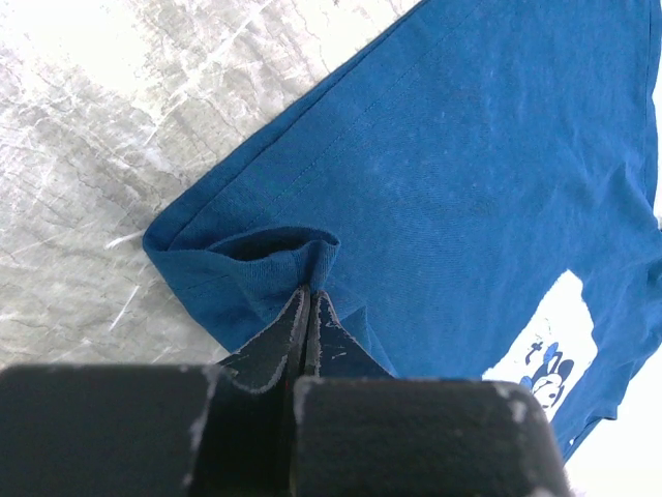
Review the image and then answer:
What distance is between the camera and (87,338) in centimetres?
15.2

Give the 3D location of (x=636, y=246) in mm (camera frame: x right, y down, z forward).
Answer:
(304, -4, 396)

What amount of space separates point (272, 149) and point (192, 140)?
32 millimetres

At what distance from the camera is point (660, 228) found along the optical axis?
41.5cm

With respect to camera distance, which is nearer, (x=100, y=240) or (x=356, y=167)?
(x=100, y=240)

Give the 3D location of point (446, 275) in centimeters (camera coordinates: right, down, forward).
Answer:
(7.4, 1.6, 25.6)

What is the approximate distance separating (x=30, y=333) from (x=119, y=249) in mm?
41

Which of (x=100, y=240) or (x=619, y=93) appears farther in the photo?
(x=619, y=93)

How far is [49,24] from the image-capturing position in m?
0.118

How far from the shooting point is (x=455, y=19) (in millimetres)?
199

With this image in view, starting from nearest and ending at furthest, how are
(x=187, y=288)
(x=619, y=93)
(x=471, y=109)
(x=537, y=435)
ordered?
(x=537, y=435) < (x=187, y=288) < (x=471, y=109) < (x=619, y=93)

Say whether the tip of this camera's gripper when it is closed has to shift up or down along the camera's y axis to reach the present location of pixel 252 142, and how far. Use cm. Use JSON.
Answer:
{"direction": "up", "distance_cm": 6.2}

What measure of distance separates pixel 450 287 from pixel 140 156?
0.645ft

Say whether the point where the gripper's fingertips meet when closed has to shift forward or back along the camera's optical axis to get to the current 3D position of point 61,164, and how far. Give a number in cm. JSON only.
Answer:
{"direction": "back", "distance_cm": 1.9}

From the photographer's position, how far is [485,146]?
239mm

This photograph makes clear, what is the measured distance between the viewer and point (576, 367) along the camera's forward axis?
0.439 metres

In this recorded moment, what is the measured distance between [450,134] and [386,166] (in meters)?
0.047

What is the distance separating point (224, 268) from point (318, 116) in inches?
3.00

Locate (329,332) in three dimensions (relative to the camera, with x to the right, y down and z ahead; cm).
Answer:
(0.0, 2.1, 10.2)

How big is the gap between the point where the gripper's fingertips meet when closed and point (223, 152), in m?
0.067

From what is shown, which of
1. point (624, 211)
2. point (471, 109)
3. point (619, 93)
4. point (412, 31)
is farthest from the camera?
point (624, 211)

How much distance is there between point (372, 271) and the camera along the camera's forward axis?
22.1 centimetres

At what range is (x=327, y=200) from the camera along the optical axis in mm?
190

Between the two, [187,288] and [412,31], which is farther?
[412,31]

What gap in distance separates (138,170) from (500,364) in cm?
31.4

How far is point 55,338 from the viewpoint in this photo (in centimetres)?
14.6

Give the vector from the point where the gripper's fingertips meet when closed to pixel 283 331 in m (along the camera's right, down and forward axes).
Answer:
(-0.005, 0.002, -0.048)
